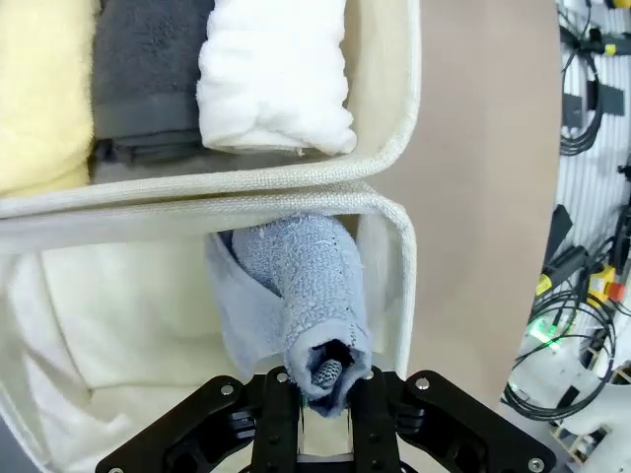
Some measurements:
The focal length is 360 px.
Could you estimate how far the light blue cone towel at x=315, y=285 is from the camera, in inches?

4.8in

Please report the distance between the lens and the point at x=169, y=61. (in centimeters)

16.2cm

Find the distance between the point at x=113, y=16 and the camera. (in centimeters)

14.7cm

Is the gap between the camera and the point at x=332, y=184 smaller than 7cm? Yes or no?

No

